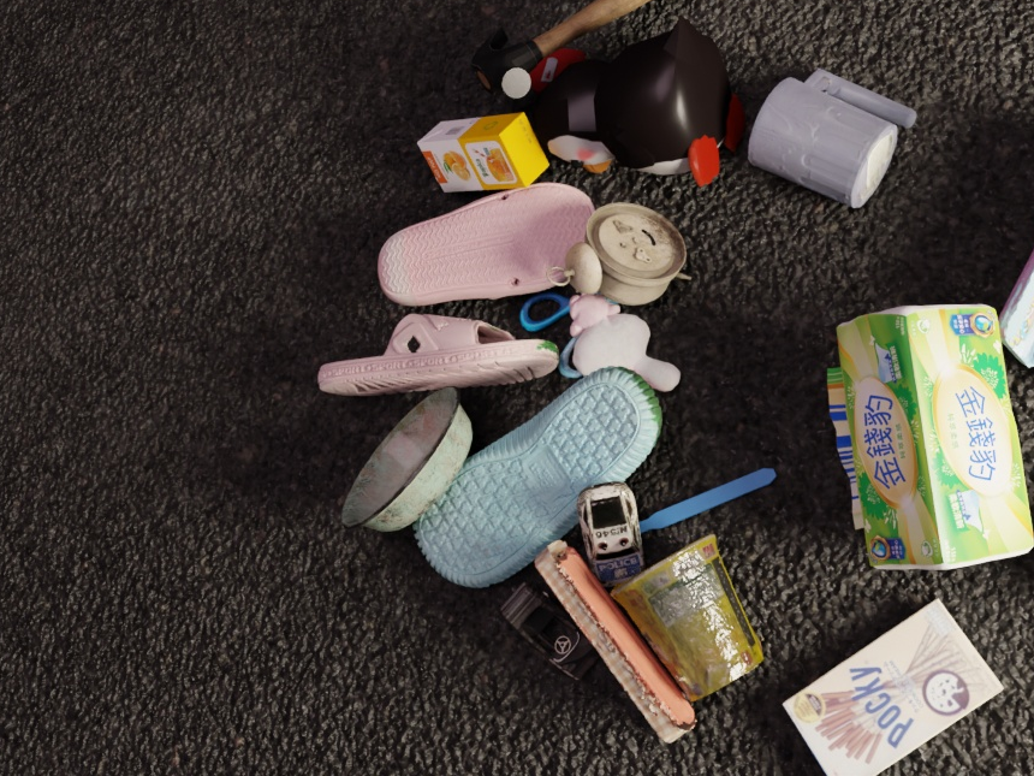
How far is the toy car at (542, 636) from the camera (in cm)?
93.4
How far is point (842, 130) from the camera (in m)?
0.936
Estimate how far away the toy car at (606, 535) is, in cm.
92.1
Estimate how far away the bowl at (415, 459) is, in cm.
99.5
